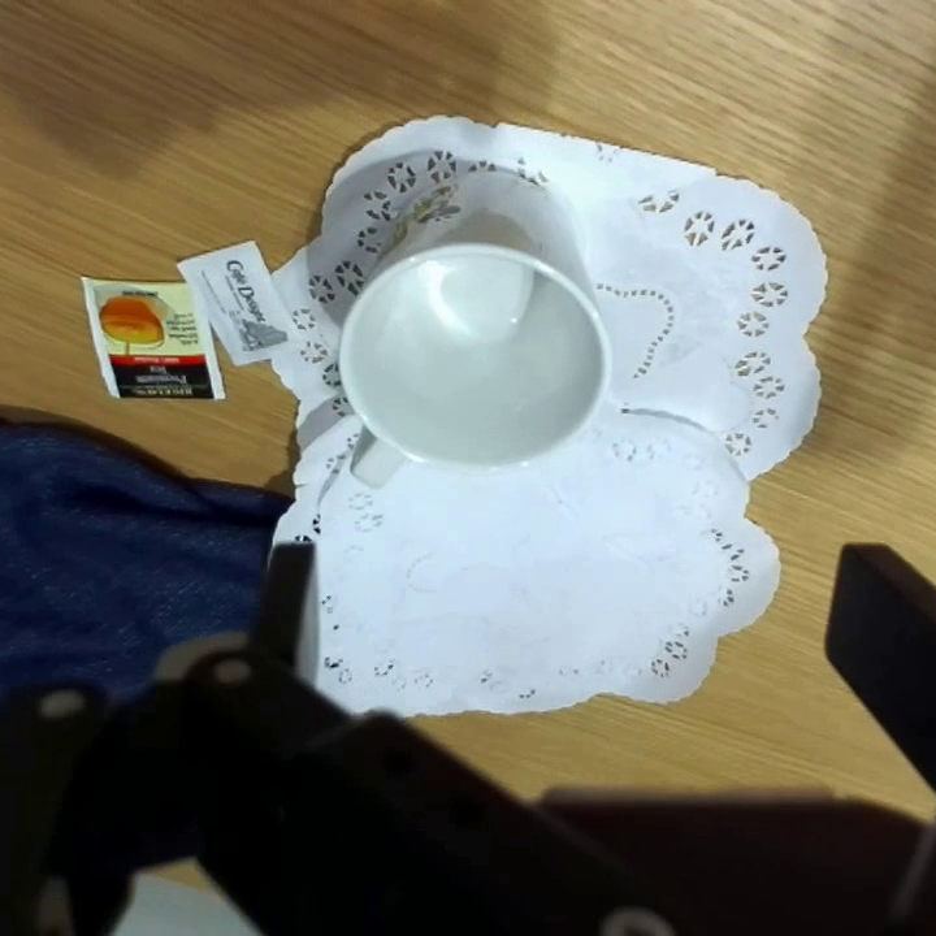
<question>which is wider irl, the white doily or the flat rectangular tea sachet?</question>
<answer>the white doily</answer>
<question>To end up at the small white packet, should the white doily be nudged left or right?</question>
<answer>left</answer>
<question>right or left: where does the white doily have to go to get to the flat rectangular tea sachet?</question>
<answer>left</answer>
<question>In the displayed image, does the small white packet lie down or up relative to the white doily?</question>
<answer>up</answer>
<question>Which way does the white doily have to go in the picture to reach the flat rectangular tea sachet? Up or down?</question>
<answer>up</answer>
